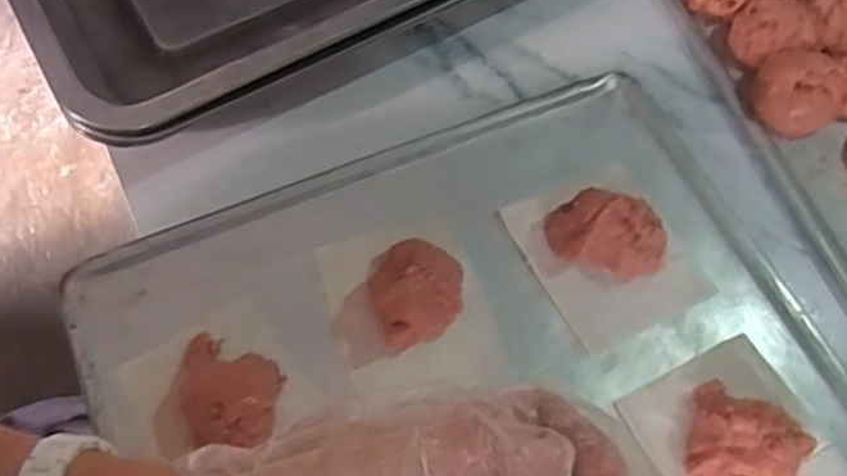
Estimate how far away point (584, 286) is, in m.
0.38
